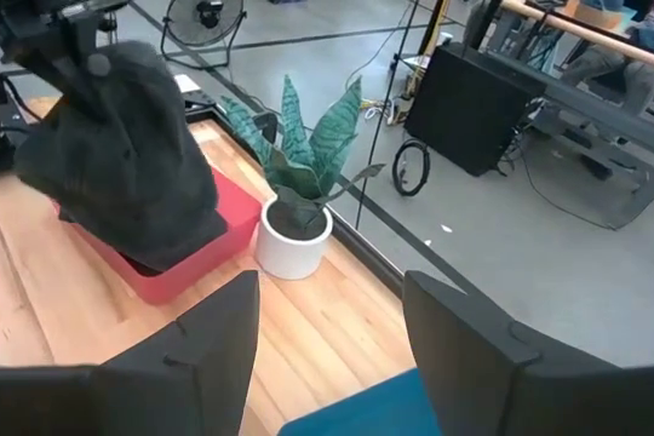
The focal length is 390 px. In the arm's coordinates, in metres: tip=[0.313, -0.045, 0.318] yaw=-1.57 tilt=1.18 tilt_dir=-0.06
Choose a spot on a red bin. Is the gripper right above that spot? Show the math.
Red bin: at (176, 267)
Spot straight below the gripper: below the picture
Error right in the picture ~ -0.106 m
Error up in the picture ~ 0.216 m
Picture right, in the arm's axes = (cos(yaw), sin(yaw)) = (cos(-1.57), sin(-1.57)) = (0.001, -1.000)
Picture up, in the arm's axes = (-sin(yaw), cos(yaw)) = (1.000, 0.001)
Move = error right * picture right + error up * picture up = -0.106 * (0.001, -1.000) + 0.216 * (1.000, 0.001) = (0.216, 0.106) m
New position = tip + move = (0.313, -0.045) + (0.216, 0.106) = (0.529, 0.061) m
Length of the move = sqrt(0.216**2 + 0.106**2) = 0.241 m
Lined up (within 0.02 m)? 0.241 >= 0.02, so no
